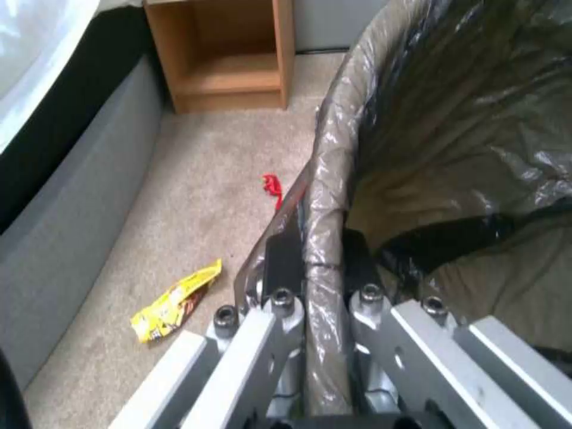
Q1. nearer the camera? the surface at [274, 121] or the surface at [56, 353]
A1. the surface at [56, 353]

Q2. How far is the surface at [260, 93] from where the picture was taken, in cm?
A2. 100.6 cm

Q3. i need the depth for the surface at [252, 36]
Use cm.
A3. 115.8 cm

